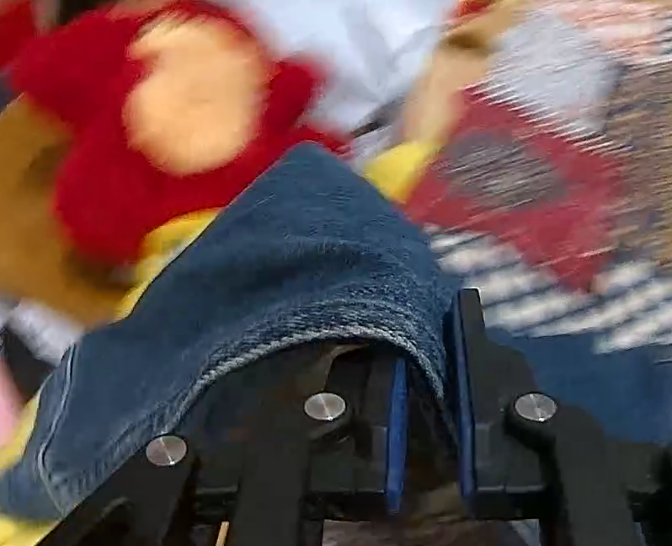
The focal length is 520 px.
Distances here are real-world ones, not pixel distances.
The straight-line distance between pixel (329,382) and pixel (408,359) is 1.6 cm.
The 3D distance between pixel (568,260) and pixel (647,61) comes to 35.1 cm.
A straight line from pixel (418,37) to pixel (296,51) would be 20.5 cm long.
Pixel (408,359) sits 9.9 cm from the camera.
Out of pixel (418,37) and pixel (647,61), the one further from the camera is pixel (418,37).
